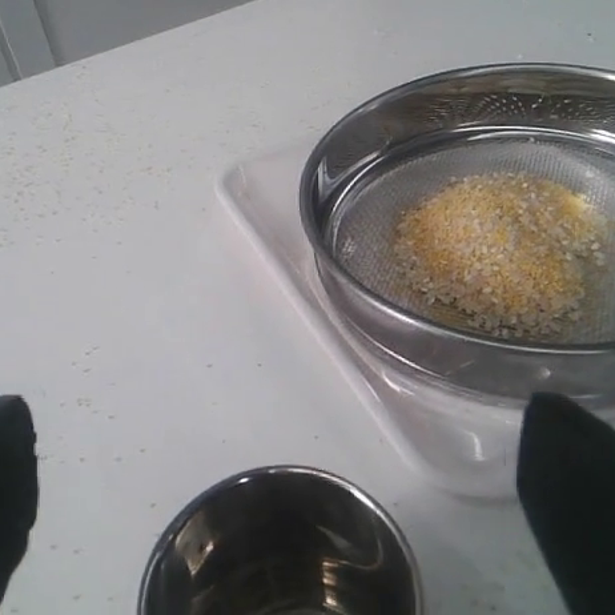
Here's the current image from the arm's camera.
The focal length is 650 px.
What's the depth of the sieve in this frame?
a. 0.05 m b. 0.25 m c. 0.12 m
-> b
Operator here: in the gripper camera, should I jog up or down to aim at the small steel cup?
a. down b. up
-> a
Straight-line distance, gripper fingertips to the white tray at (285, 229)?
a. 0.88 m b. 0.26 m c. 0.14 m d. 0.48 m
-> b
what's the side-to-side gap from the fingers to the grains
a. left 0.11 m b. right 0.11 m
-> b
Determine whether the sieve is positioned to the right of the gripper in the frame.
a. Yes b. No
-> a
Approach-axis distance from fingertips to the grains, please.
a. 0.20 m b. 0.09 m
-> a
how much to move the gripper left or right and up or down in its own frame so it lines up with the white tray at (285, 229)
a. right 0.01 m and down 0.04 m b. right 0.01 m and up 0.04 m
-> a
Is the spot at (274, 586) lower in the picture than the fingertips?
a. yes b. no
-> a
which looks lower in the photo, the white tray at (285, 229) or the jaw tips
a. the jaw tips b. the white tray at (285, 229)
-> a
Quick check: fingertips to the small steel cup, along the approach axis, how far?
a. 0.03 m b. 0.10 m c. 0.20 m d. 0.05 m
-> d
